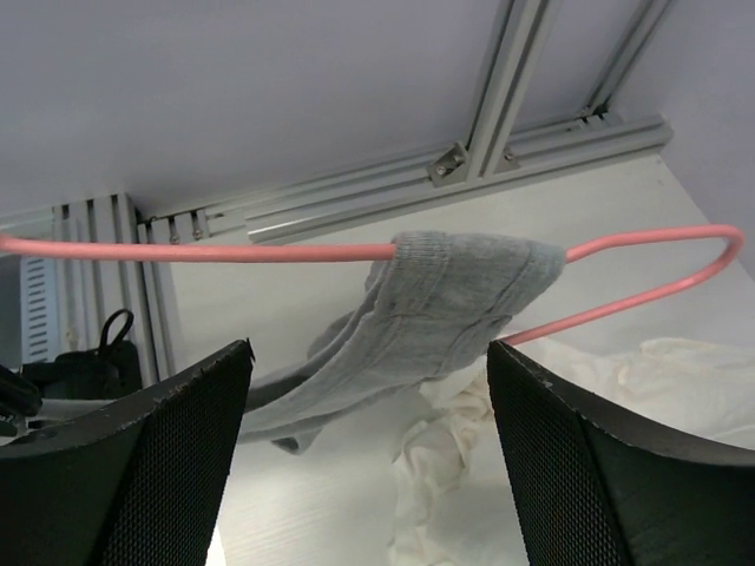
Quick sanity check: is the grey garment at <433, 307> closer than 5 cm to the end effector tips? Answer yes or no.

yes

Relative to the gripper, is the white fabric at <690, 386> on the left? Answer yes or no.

no

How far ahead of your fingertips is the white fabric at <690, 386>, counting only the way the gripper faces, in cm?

13.6

